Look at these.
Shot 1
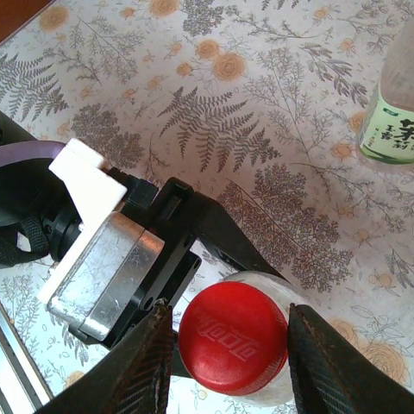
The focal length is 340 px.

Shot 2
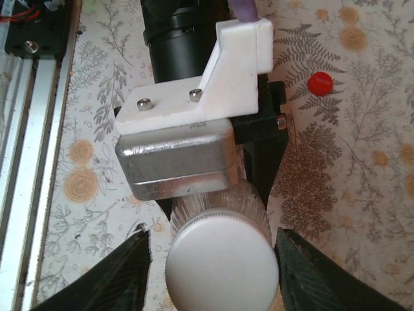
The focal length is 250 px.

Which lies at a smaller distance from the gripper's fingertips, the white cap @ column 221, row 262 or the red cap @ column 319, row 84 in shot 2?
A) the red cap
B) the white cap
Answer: B)
